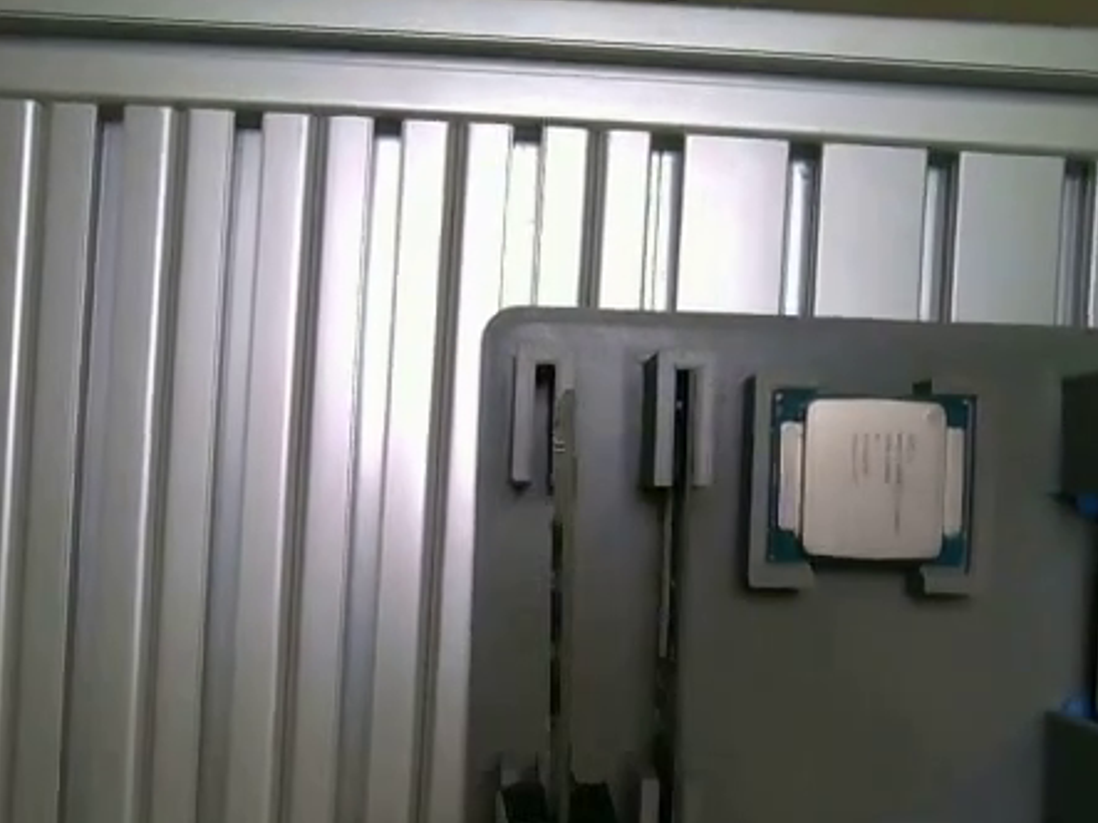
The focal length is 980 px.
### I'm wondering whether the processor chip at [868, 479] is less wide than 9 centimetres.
Yes

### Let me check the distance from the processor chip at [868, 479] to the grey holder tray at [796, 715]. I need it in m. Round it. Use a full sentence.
The distance from the processor chip at [868, 479] to the grey holder tray at [796, 715] is 0.07 metres.

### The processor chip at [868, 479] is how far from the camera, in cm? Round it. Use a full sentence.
The distance from the camera to the processor chip at [868, 479] is 26 centimetres.

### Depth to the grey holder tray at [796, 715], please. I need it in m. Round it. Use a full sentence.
From where the picture was taken, the grey holder tray at [796, 715] is about 0.27 metres away.

